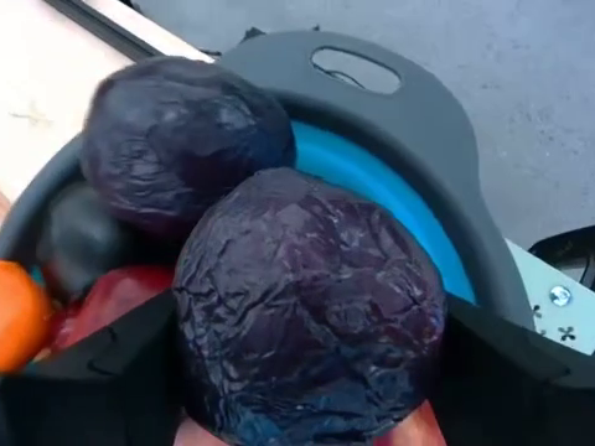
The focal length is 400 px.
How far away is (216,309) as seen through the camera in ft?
0.24

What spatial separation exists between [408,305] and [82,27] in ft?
1.65

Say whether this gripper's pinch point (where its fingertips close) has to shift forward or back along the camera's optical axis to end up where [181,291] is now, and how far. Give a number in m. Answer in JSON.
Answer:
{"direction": "back", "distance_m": 0.027}

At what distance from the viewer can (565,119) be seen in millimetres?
1042

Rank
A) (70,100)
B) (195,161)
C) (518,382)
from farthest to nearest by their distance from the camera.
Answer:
(70,100) > (195,161) > (518,382)

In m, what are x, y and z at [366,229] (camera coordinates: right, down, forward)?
(0.013, 0.001, 0.079)

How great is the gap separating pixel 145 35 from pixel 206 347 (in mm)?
416

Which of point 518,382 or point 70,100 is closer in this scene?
point 518,382

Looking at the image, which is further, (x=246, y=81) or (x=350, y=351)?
(x=246, y=81)

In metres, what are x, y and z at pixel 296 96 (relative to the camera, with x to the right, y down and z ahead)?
(-0.001, -0.046, 0.147)

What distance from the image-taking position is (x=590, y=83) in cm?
104.8

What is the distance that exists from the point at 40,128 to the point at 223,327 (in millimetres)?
453

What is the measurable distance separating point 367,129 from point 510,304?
0.236 ft

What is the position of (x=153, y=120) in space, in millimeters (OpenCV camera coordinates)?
(-40, -28, 107)

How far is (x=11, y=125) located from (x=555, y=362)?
52.3cm

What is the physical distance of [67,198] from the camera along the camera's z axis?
0.476 ft

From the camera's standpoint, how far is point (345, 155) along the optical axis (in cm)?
15.6

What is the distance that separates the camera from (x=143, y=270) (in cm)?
12.1

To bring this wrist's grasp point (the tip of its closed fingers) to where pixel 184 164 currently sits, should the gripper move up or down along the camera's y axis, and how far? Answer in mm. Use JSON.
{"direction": "up", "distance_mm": 35}

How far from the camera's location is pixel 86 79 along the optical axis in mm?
420

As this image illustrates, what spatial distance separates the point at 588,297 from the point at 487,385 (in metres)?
0.16

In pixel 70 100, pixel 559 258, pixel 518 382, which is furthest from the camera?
pixel 70 100

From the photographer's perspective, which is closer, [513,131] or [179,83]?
[179,83]

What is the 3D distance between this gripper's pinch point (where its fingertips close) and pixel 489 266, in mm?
62

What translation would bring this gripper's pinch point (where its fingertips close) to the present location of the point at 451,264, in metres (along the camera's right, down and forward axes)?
(0.050, -0.005, 0.031)

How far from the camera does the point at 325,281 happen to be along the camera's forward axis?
0.235 ft

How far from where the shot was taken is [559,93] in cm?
105.3
